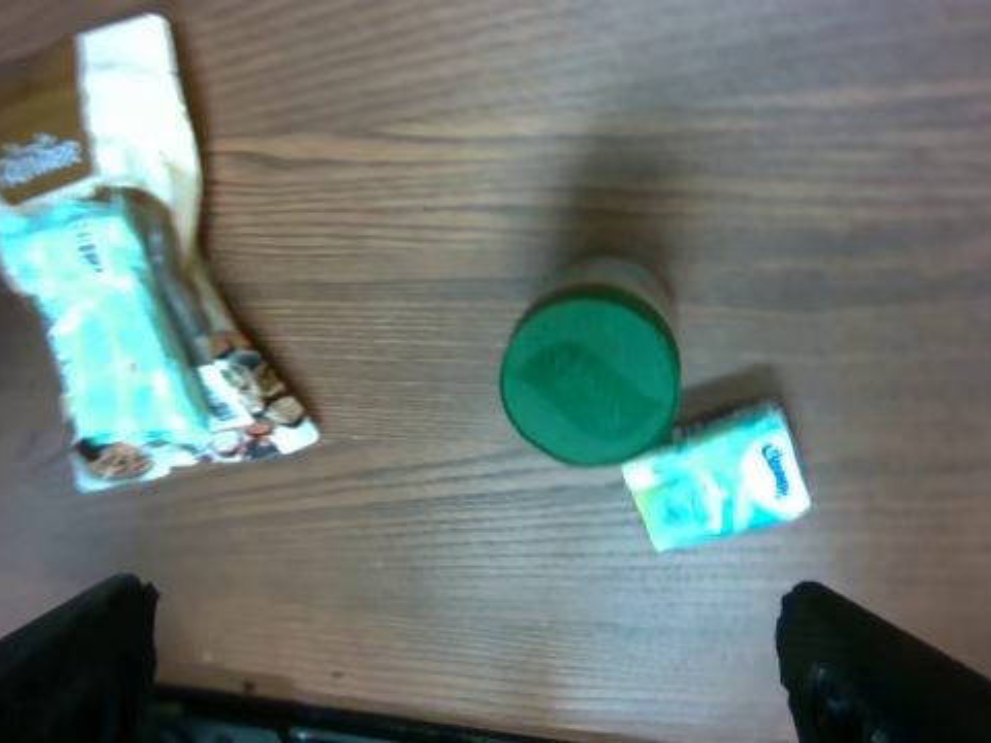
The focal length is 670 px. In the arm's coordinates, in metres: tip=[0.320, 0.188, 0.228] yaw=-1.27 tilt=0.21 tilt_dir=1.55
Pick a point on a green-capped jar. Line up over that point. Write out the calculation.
Green-capped jar: pixel (593, 364)
Going straight down, the gripper lands at: (574, 317)
Error right in the image ≈ 0.008 m
Error up in the image ≈ -0.016 m
Image right, in the arm's axes = (cos(yaw), sin(yaw)) = (cos(-1.27), sin(-1.27)) = (0.296, -0.955)
Image up, in the arm's axes = (-sin(yaw), cos(yaw)) = (0.955, 0.296)
Move = error right * image right + error up * image up = 0.008 * (0.296, -0.955) + (-0.016) * (0.955, 0.296) = (-0.013, -0.012) m
Target = tip + move = (0.320, 0.188) + (-0.013, -0.012) = (0.307, 0.176) m
Length of the move = sqrt((-0.013)^2 + (-0.012)^2) = 0.018 m
Already lined up (within 0.02 m)? 0.018 < 0.02, so yes
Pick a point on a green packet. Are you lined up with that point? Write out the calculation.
Green packet: pixel (717, 486)
Going straight down, the gripper lands at: (574, 317)
Error right in the image ≈ 0.065 m
Error up in the image ≈ -0.090 m
Image right, in the arm's axes = (cos(yaw), sin(yaw)) = (cos(-1.27), sin(-1.27)) = (0.296, -0.955)
Image up, in the arm's axes = (-sin(yaw), cos(yaw)) = (0.955, 0.296)
Move = error right * image right + error up * image up = 0.065 * (0.296, -0.955) + (-0.090) * (0.955, 0.296) = (-0.067, -0.089) m
Target = tip + move = (0.320, 0.188) + (-0.067, -0.089) = (0.253, 0.099) m
Length of the move = sqrt((-0.067)^2 + (-0.089)^2) = 0.111 m
Lined up (within 0.02 m)? 0.111 >= 0.02, so no
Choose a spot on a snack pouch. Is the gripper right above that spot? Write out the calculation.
Snack pouch: pixel (65, 137)
Going straight down, the gripper lands at: (574, 317)
Error right in the image ≈ -0.244 m
Error up in the image ≈ 0.058 m
Image right, in the arm's axes = (cos(yaw), sin(yaw)) = (cos(-1.27), sin(-1.27)) = (0.296, -0.955)
Image up, in the arm's axes = (-sin(yaw), cos(yaw)) = (0.955, 0.296)
Move = error right * image right + error up * image up = -0.244 * (0.296, -0.955) + 0.058 * (0.955, 0.296) = (-0.017, 0.250) m
Target = tip + move = (0.320, 0.188) + (-0.017, 0.250) = (0.303, 0.438) m
Length of the move = sqrt((-0.017)^2 + 0.250^2) = 0.251 m
Lined up (within 0.02 m)? 0.251 >= 0.02, so no
